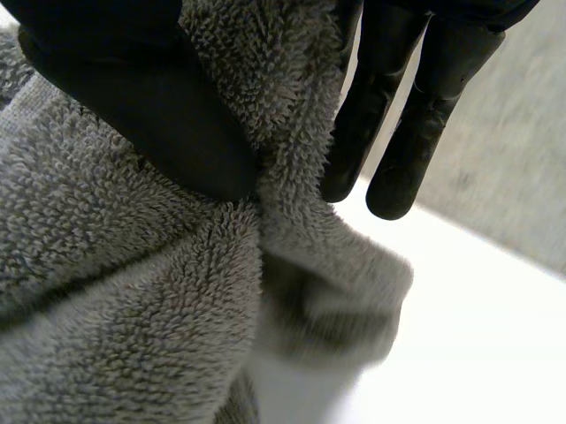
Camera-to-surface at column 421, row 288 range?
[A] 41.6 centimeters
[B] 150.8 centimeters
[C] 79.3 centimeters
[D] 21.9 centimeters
[A]
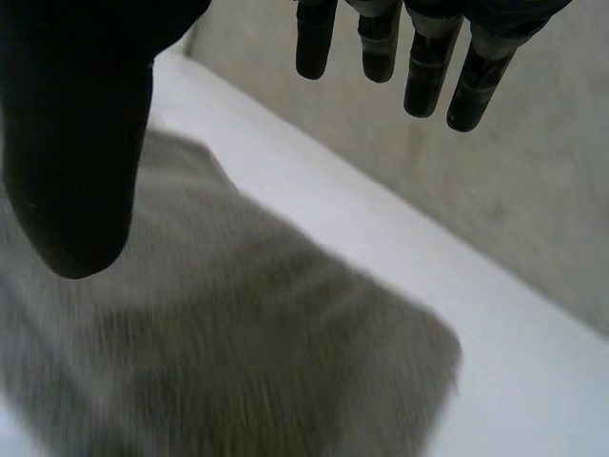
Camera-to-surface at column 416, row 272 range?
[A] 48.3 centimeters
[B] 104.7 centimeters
[A]
